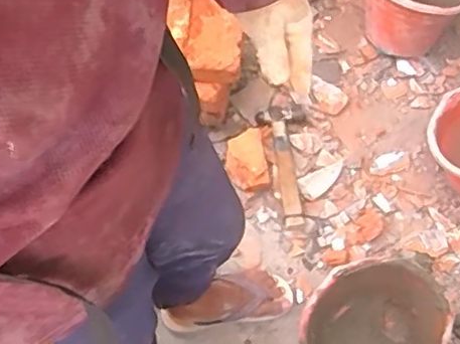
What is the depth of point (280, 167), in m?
1.317
